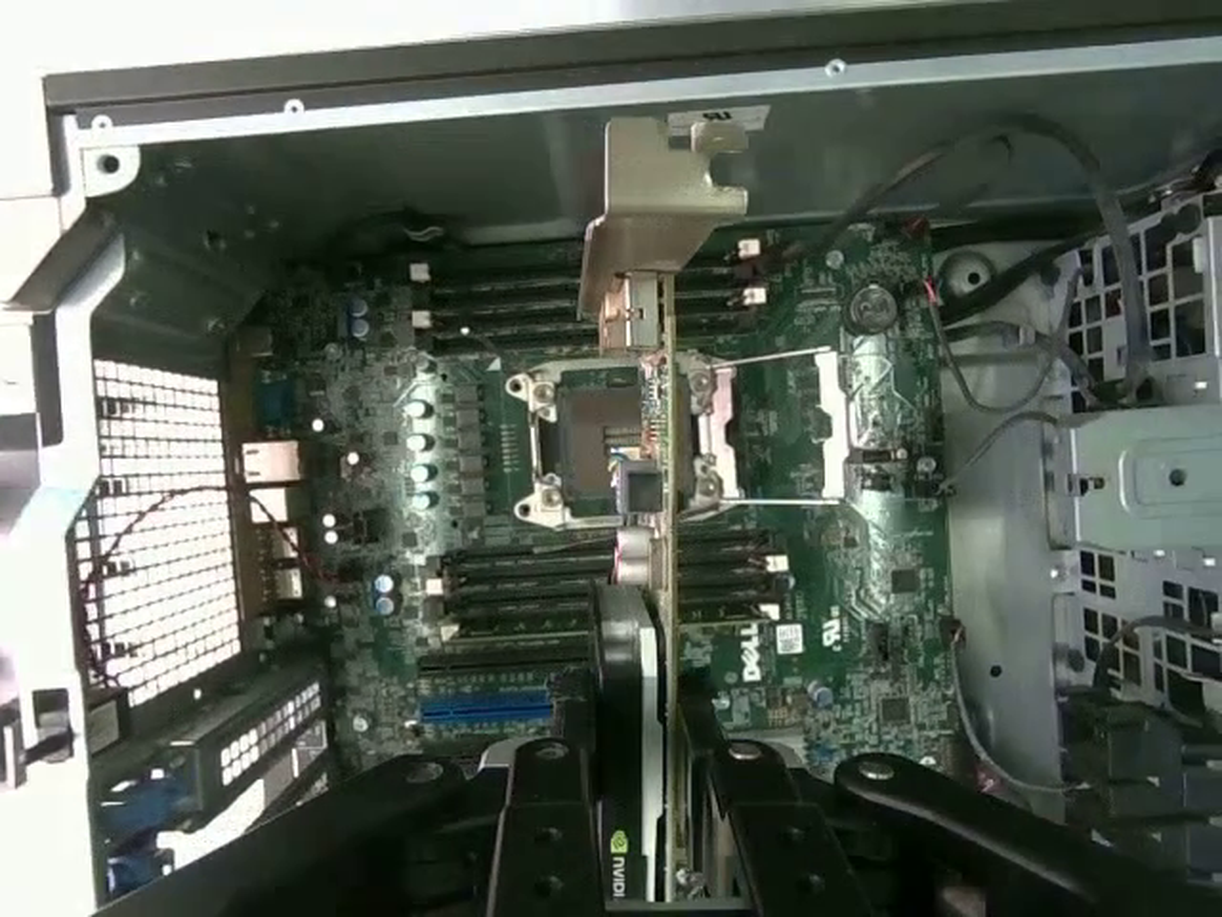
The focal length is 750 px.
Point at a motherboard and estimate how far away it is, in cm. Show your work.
Pixel: (485, 453)
Edges: (294, 525), (938, 494)
Apparent size = √((938 − 294)² + (525 − 494)²) = 645 px
True size ≈ 28.8 cm
Depth = focal length × true size / apparent size = 750 × 28.8 / 645 = 33.5 cm
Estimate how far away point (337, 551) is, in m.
0.340
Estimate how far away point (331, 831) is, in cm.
8.5
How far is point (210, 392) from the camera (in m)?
0.299
